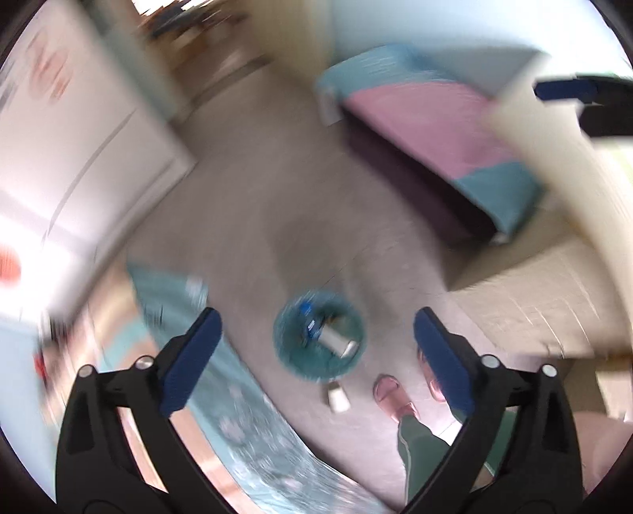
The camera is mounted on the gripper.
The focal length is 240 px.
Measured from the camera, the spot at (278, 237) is 92.9 cm away.
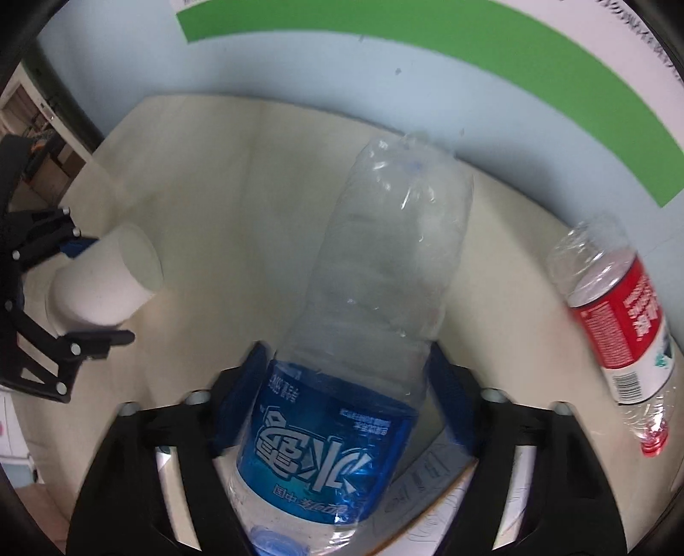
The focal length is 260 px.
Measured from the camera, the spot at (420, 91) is 12.9 cm away.
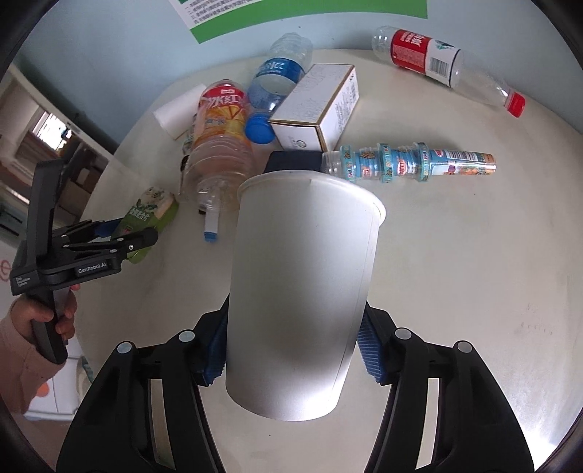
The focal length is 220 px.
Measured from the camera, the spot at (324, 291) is 7.1 cm away.
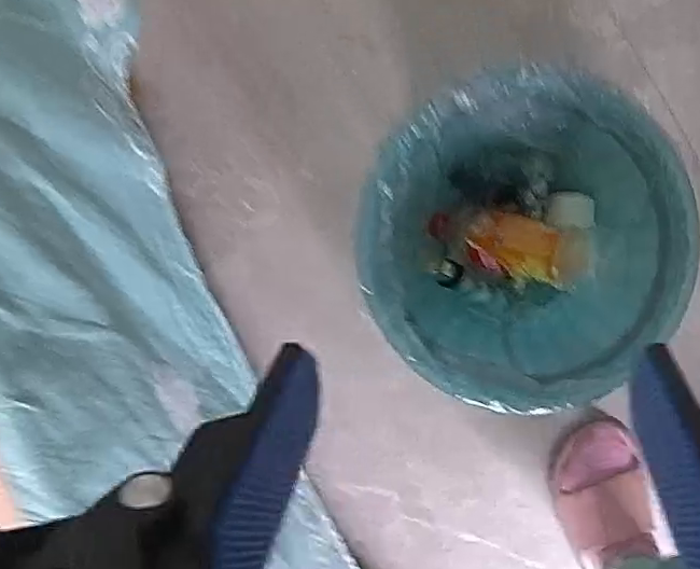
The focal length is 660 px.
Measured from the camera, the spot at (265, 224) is 46.1 cm away.
